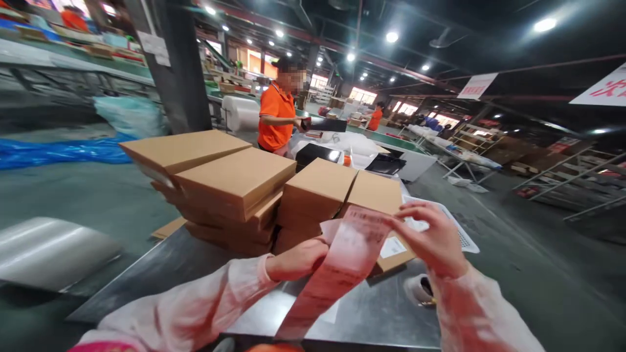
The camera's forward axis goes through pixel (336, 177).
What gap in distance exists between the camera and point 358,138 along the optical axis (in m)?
1.949

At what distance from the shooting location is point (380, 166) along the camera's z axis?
3.971 ft

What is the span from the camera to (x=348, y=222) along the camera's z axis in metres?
0.246

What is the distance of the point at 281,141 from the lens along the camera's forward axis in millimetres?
1337

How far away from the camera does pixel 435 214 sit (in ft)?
0.677

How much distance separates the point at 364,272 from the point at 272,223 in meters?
0.313

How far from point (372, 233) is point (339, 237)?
5.2 centimetres

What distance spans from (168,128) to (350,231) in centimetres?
317.0

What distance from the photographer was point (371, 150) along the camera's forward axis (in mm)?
1709

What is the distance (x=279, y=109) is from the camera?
110.1 centimetres

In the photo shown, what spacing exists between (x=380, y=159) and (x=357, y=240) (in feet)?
3.186

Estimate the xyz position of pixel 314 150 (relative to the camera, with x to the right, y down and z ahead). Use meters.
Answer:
(-0.127, -0.209, 0.913)

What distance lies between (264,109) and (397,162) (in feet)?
3.498

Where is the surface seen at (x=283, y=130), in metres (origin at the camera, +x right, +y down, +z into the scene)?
(-0.428, -0.510, 1.266)

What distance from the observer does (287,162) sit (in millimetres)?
409

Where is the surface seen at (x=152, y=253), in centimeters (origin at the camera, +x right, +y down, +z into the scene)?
(-55.6, 30.6, 46.9)

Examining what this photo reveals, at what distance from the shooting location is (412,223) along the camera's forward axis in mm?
211

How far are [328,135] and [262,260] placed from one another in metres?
1.980
